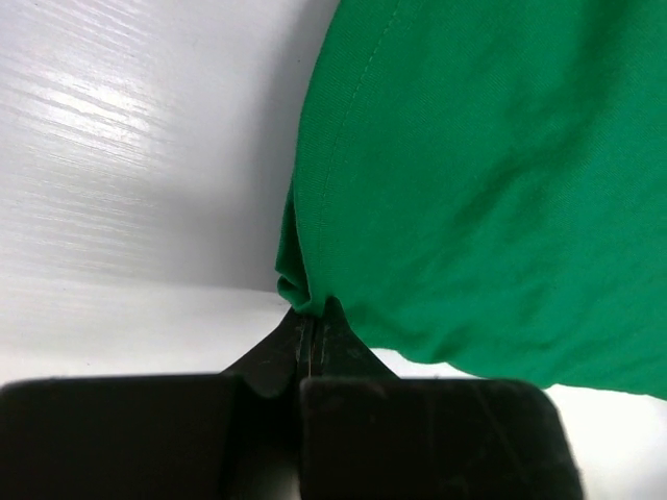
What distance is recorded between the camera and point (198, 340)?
0.497ft

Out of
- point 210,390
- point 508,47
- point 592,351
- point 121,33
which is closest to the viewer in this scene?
point 210,390

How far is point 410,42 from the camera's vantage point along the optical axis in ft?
0.352

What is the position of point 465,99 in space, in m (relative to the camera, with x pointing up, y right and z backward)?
(0.047, 0.038, -0.121)

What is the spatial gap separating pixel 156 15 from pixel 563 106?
118 mm

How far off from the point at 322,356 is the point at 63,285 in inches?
3.62

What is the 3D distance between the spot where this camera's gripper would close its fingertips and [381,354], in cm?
5.1

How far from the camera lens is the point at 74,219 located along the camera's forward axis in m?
0.115

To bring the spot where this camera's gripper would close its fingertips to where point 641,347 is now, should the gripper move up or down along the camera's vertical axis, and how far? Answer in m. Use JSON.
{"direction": "down", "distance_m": 0.034}

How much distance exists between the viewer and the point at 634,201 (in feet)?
0.526

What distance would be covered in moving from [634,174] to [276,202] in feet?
0.438

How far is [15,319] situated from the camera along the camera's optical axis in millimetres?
129

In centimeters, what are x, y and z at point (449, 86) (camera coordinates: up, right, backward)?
(4.9, 3.3, -11.7)

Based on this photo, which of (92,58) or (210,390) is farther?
(92,58)

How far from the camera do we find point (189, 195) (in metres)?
0.119

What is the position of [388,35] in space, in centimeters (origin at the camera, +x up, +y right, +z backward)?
(5.7, 1.3, -10.5)

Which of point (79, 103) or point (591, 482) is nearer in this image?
point (79, 103)

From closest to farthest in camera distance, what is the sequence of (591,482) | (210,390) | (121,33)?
(210,390), (121,33), (591,482)

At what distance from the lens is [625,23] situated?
0.373ft

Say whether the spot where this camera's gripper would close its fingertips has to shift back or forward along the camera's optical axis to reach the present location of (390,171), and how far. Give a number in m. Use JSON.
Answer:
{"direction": "back", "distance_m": 0.020}

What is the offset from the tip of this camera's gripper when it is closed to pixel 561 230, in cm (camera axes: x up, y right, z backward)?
(2.6, 9.4, -1.0)

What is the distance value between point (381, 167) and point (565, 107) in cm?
6.1

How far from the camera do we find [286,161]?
119 millimetres

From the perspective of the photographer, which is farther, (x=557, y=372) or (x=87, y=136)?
(x=557, y=372)

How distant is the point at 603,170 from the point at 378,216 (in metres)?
0.084

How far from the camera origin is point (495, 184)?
140 millimetres

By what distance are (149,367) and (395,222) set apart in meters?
0.106
